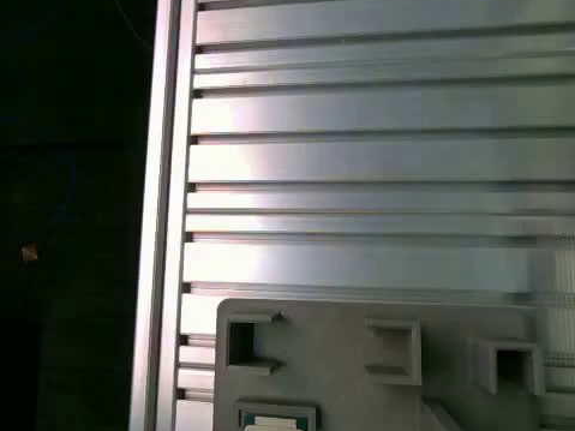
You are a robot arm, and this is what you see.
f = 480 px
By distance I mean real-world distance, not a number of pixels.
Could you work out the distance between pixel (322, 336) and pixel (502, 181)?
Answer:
0.172 m or so.
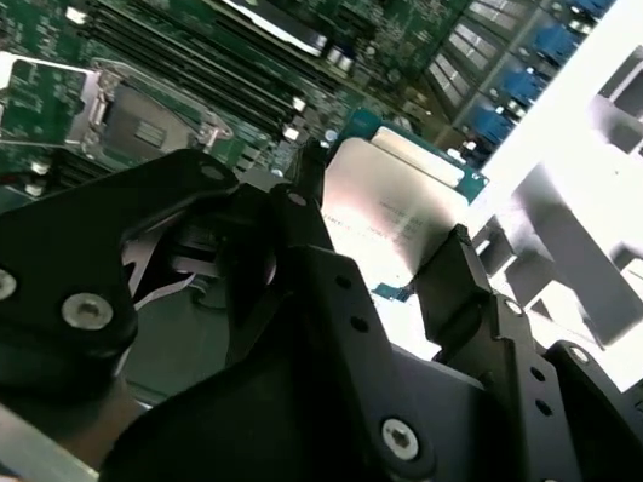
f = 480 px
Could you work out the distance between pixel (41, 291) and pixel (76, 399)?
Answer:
0.016 m or so.
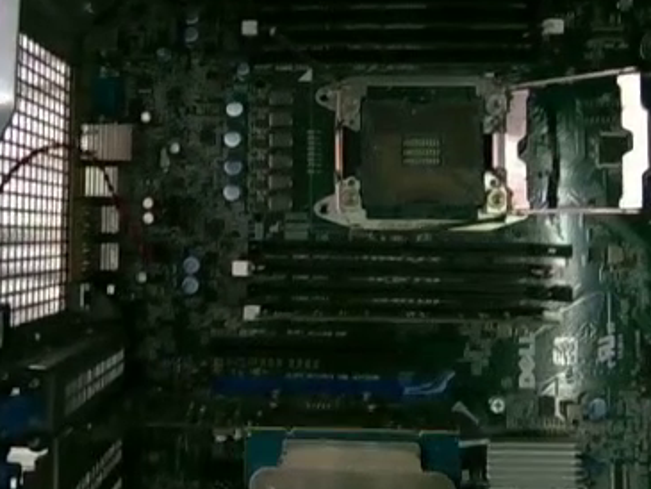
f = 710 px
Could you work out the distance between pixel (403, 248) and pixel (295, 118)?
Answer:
0.082 m or so.
